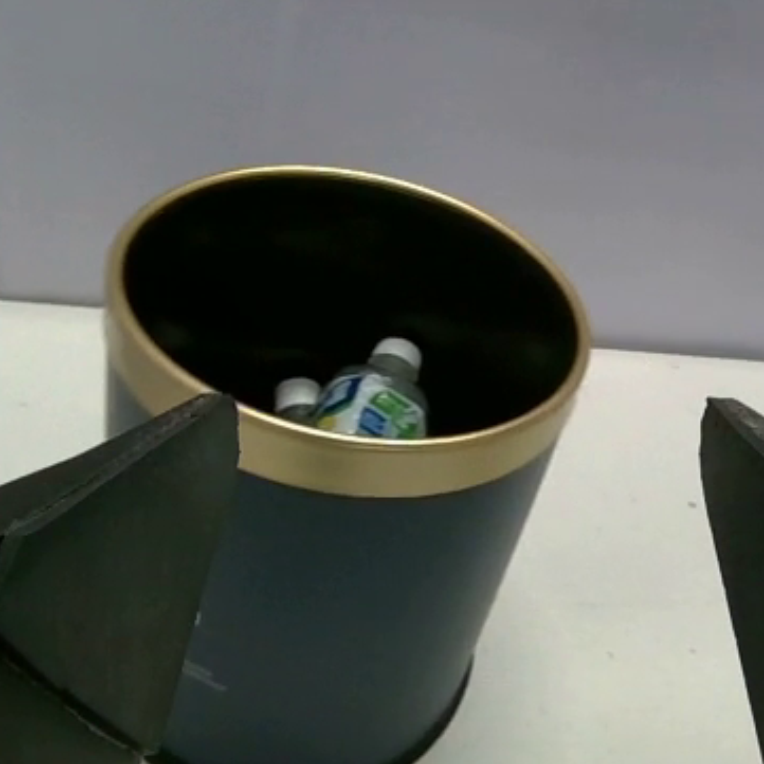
[request] left/right distance from the fingertips to the bottle located at (375, 401)
(Unit: centimeters) Number only. Use signs: + is left.
[reply] 6.0
[request] Question for the scene: gripper goes 10 cm ahead in its facing direction — is the bottle located at (375, 401) still beyond it?
[reply] yep
